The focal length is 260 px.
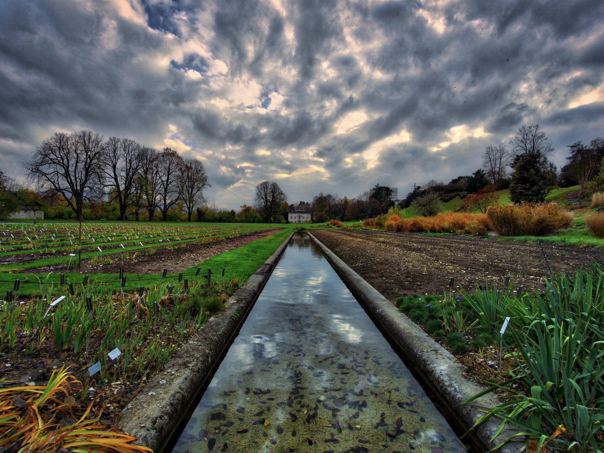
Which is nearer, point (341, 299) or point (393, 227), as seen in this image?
point (341, 299)

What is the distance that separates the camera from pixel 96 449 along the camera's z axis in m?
1.46

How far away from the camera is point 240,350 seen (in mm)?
3435

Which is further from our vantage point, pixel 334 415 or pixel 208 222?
pixel 208 222

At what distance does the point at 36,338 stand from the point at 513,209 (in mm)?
18110

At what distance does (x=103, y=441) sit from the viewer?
1482 millimetres

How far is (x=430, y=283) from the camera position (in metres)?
5.49

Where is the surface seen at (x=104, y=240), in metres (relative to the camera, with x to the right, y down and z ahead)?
(-9.37, 0.70, 12.63)

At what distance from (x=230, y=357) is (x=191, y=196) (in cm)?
5111

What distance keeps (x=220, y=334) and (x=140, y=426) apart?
1649 mm

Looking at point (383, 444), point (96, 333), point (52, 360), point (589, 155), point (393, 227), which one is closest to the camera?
point (383, 444)

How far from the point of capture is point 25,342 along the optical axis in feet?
8.81

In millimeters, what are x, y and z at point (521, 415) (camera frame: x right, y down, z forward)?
(1490, 1290, 1776)

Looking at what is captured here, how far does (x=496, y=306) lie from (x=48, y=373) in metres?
4.48

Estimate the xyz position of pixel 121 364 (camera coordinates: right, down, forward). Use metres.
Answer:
(-1.68, 1.29, 2.47)

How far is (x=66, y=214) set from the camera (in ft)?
147

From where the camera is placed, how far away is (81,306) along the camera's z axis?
3157 mm

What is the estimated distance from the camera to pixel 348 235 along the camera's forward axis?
2269cm

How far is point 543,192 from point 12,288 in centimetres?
4200

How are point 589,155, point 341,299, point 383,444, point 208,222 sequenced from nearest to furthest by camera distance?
point 383,444
point 341,299
point 589,155
point 208,222

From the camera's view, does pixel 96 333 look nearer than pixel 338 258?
Yes

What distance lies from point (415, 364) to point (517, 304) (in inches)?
50.6

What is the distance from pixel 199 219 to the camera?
57.1 m
